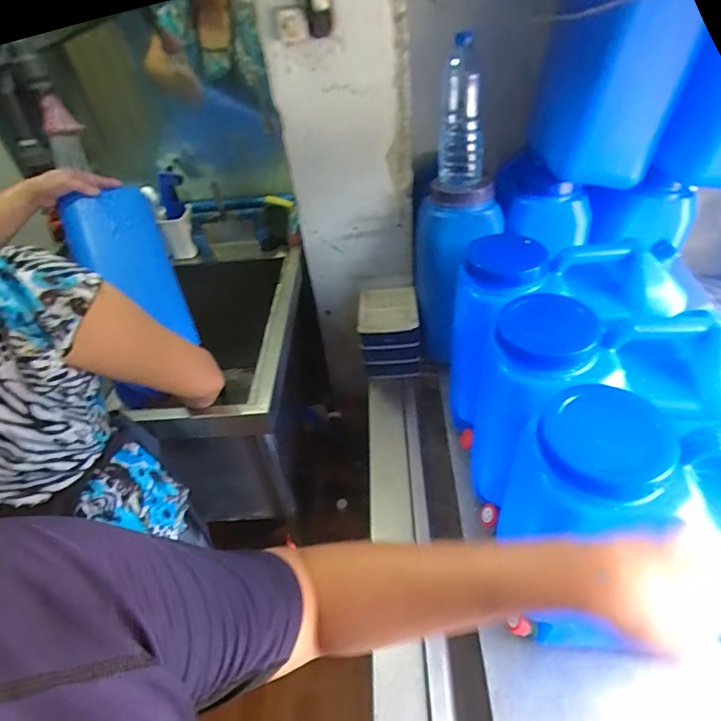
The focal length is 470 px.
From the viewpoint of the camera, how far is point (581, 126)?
0.788 metres

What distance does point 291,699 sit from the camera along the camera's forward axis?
1.132m

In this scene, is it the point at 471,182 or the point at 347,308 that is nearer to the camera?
the point at 471,182

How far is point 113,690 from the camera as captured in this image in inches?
7.06

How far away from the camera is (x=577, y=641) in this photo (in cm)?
67.2

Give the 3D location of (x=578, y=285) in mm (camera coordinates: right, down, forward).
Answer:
(334, -114, 726)

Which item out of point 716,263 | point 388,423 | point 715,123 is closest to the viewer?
point 715,123

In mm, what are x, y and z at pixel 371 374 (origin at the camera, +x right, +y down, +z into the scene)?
(27, 34, 1139)

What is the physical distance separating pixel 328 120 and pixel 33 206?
1.807 feet

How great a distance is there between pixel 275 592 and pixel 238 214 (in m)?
1.012

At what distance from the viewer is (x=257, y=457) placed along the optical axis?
938mm

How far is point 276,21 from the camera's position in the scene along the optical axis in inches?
30.14

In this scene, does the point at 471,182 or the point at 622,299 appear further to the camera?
the point at 471,182

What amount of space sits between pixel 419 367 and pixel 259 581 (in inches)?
33.96

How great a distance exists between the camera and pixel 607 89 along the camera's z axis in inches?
28.39

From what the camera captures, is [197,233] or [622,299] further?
[197,233]

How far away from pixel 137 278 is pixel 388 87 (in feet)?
2.139

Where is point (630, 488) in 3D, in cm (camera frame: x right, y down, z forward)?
(24.3, 11.6, 42.7)

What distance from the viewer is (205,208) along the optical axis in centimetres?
123.0

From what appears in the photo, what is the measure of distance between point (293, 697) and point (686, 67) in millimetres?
1467

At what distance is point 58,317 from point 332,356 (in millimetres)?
802

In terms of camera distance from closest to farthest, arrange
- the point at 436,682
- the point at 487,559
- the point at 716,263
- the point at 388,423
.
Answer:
the point at 487,559
the point at 436,682
the point at 388,423
the point at 716,263

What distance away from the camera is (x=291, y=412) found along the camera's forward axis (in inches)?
52.53
